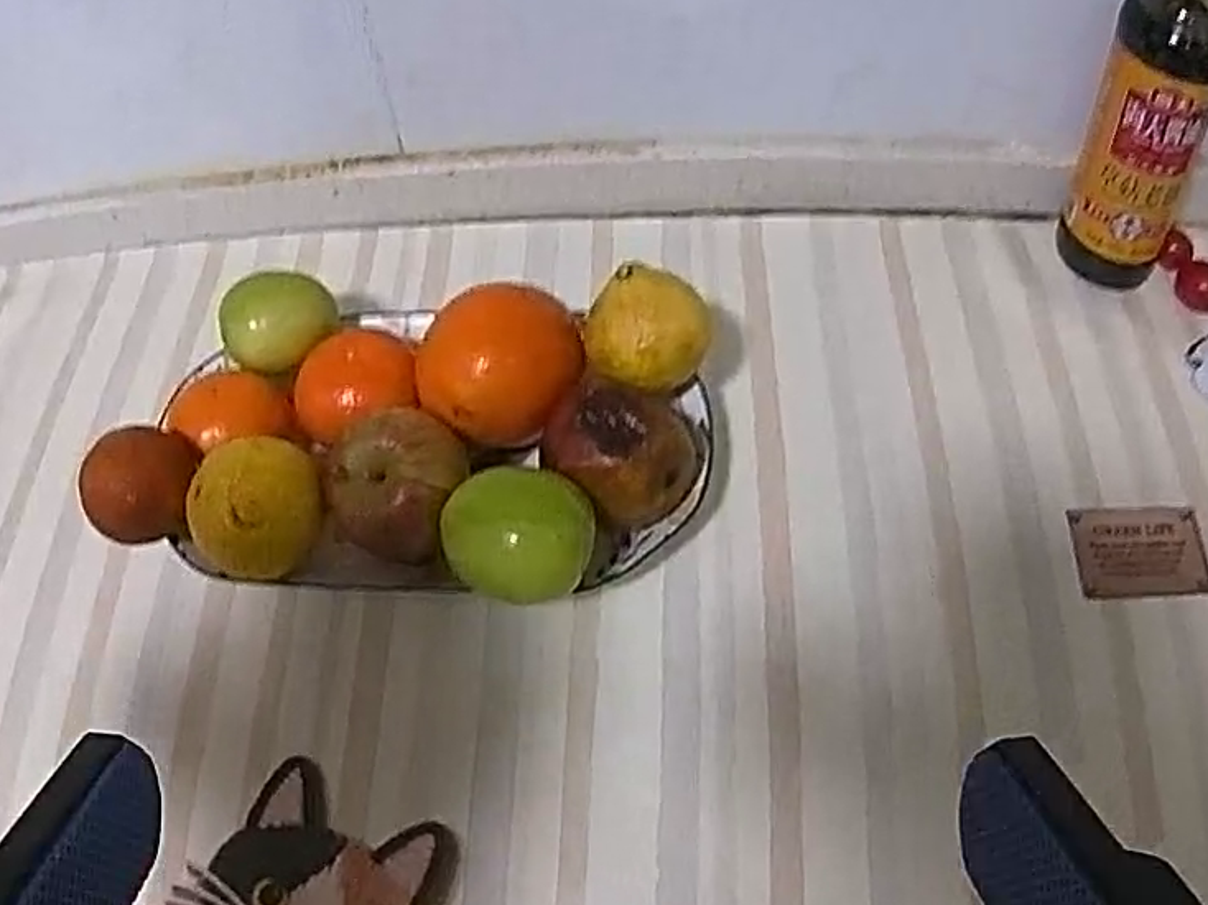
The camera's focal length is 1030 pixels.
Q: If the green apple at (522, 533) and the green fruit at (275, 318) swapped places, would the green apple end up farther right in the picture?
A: No.
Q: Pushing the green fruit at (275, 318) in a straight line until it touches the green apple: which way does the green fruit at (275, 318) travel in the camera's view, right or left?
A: Right.
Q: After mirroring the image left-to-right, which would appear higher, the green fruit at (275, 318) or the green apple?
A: The green fruit.
